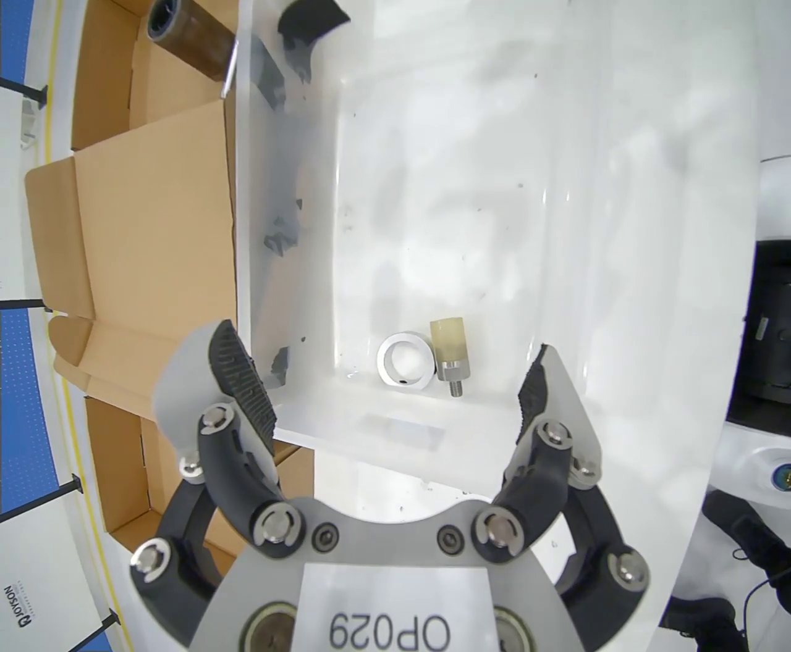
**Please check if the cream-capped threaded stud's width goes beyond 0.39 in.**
yes

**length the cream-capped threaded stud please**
2.4 in

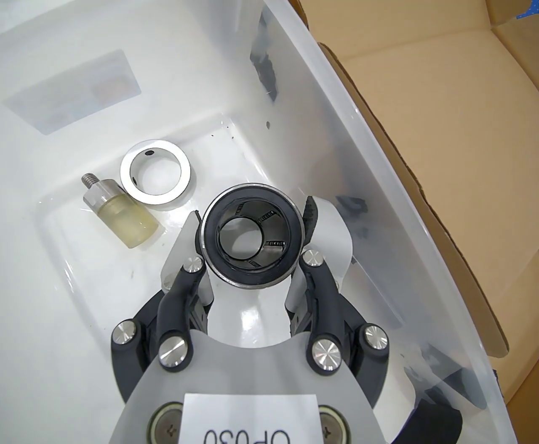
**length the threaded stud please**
2.7 in

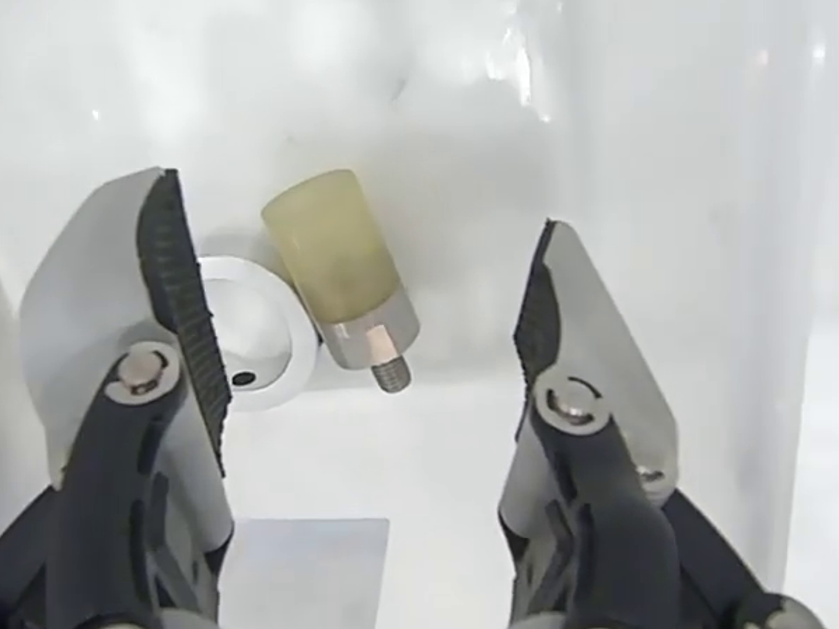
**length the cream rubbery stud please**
2.5 in

